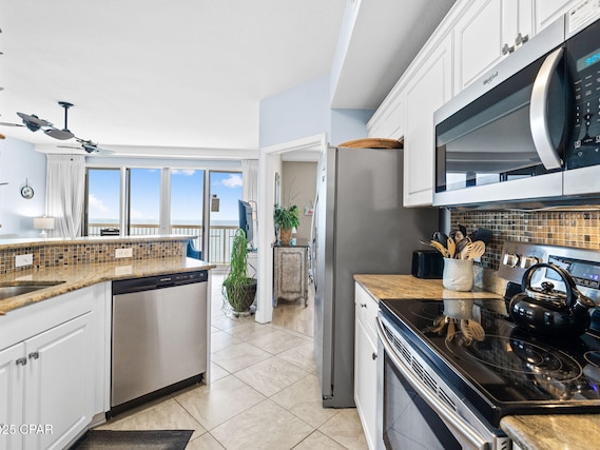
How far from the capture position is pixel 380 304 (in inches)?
49.7

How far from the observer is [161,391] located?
6.70 ft

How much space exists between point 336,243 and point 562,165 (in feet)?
4.20

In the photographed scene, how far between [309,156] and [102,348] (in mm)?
4655

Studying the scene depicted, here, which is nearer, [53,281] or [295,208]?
[53,281]

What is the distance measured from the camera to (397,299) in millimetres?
1266

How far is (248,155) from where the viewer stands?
635 cm

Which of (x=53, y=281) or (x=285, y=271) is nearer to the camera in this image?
(x=53, y=281)

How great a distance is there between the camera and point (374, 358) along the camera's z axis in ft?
4.53

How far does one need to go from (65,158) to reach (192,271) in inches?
242

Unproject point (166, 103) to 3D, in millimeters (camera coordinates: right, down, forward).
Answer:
(-1701, -1550, 3927)

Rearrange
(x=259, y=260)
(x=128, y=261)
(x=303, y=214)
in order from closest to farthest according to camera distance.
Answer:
(x=128, y=261) → (x=259, y=260) → (x=303, y=214)

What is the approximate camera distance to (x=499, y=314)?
3.47ft

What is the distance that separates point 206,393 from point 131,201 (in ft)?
18.9

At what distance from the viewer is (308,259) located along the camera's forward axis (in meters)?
4.36

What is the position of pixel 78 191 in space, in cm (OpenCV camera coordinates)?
(-455, -70, 643)

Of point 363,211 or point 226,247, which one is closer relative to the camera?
point 363,211

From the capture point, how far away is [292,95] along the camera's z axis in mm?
3316

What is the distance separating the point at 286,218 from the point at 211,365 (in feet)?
7.03

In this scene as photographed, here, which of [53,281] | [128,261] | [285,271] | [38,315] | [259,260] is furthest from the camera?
[285,271]

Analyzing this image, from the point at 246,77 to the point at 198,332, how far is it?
2.48 meters

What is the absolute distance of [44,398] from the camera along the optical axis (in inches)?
55.1

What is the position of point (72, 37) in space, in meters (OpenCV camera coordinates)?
(-1.83, -1.51, 2.51)
